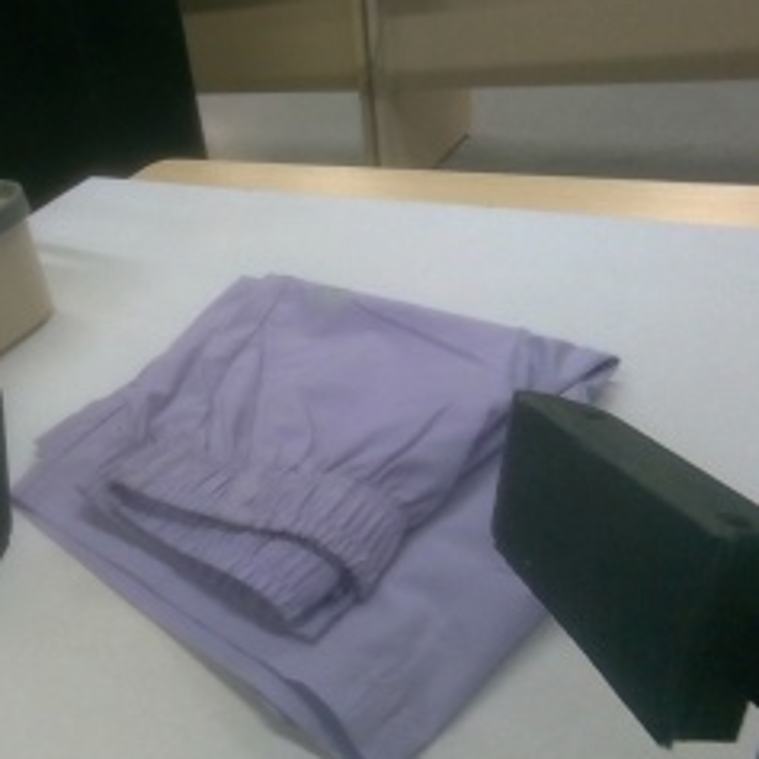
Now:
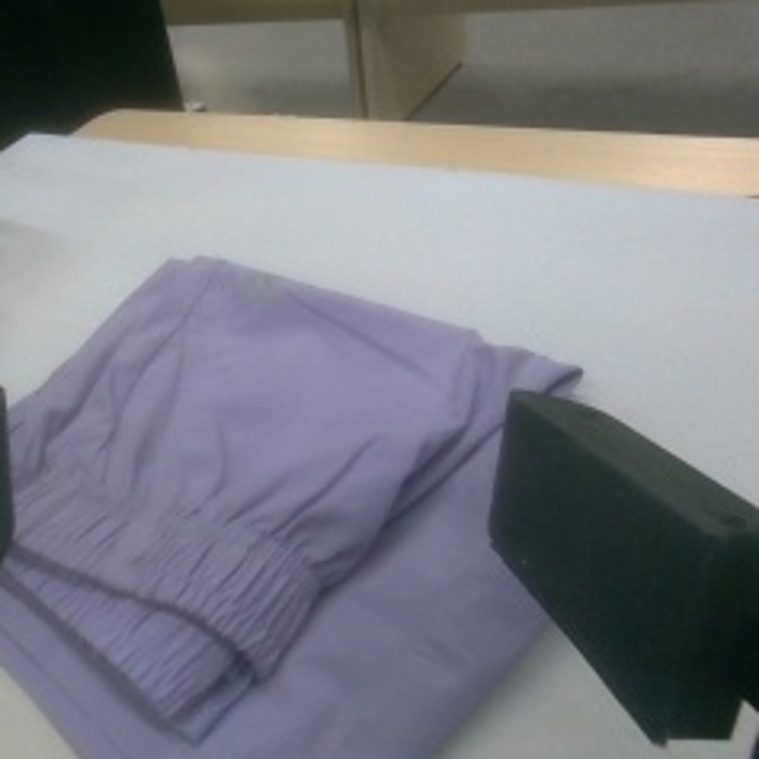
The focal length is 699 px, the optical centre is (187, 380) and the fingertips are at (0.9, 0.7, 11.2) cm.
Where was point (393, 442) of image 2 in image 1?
[464, 409]
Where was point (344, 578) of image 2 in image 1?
[426, 519]
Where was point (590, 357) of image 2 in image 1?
[626, 349]
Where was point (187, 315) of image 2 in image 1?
[263, 320]
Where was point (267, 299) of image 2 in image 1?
[335, 307]
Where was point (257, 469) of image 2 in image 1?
[344, 434]
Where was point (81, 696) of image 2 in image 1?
[202, 617]
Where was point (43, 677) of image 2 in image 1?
[164, 605]
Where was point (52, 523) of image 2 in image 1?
[168, 478]
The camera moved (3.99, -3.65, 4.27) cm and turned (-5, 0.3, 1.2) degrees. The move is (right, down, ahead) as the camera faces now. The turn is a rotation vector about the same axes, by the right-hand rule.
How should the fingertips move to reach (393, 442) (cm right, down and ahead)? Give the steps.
Same point in image 1: (464, 409)
Lens distortion: small
Without the rotation = (464, 409) rotated by (5, -0.3, -1.2) degrees = (460, 342)
Disparity in y = 342 - 442 = -100 px
Pixels from centre = 342 - 380 = -38 px
Depth = (focal length × move down - pixels from centre × move ahead) / disparity = (699 × (-3.65) - (-38) × 4.27) / (-100) = (-2551.35 - (-162.26)) / (-100) = -2389.09 / (-100) = 23.9 cm
Right of the camera = (x - centre x) × depth / focal length = (393 - 187) × 23.9 / 699 = 7.0 cm
Down from the camera = (y - centre y) × depth / focal length = (442 - 380) × 23.9 / 699 = 2.1 cm
Offset = (right, down, depth) - fingertips = (7.0, 2.1, 23.9) - (0.9, 0.7, 11.2) = (6.1, 1.4, 12.7) cm
Between the fingers? no
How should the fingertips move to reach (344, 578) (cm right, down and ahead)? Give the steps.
Same point in image 1: (426, 519)
Lens distortion: small
Without the rotation = (426, 519) rotated by (5, -0.3, -1.2) degrees = (421, 451)
Disparity in y = 451 - 578 = -127 px
Pixels from centre = 451 - 380 = 71 px
Depth = (focal length × move down - pixels from centre × move ahead) / disparity = (699 × (-3.65) - 71 × 4.27) / (-127) = (-2551.35 - 303.17) / (-127) = -2854.52 / (-127) = 22.5 cm
Right of the camera = (x - centre x) × depth / focal length = (344 - 187) × 22.5 / 699 = 5.1 cm
Down from the camera = (y - centre y) × depth / focal length = (578 - 380) × 22.5 / 699 = 6.4 cm
Offset = (right, down, depth) - fingertips = (5.1, 6.4, 22.5) - (0.9, 0.7, 11.2) = (4.2, 5.7, 11.3) cm
Between the fingers? no
